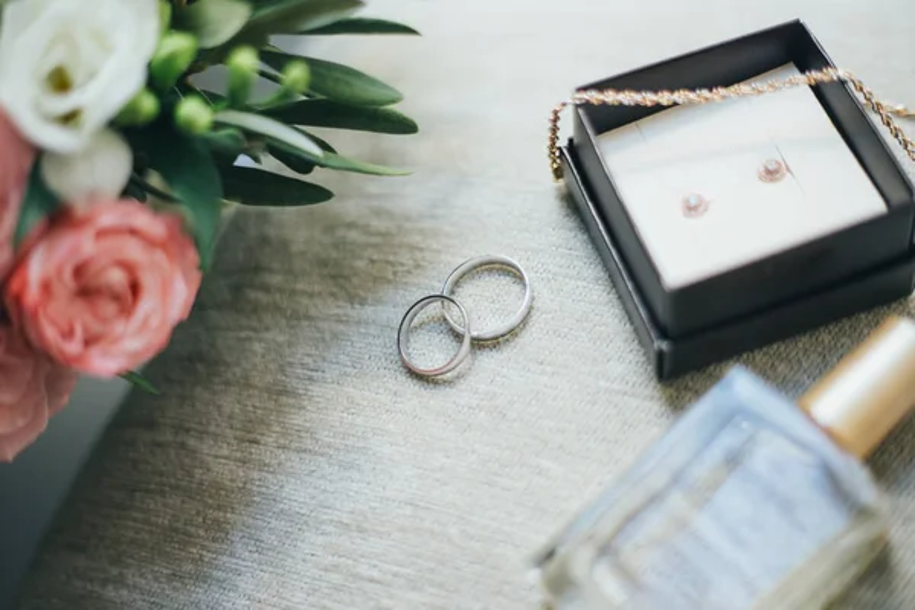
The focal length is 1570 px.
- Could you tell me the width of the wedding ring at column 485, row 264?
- 2 cm.
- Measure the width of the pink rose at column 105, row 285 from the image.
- 4 cm.
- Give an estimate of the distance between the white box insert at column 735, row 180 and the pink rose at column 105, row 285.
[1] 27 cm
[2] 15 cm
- 2
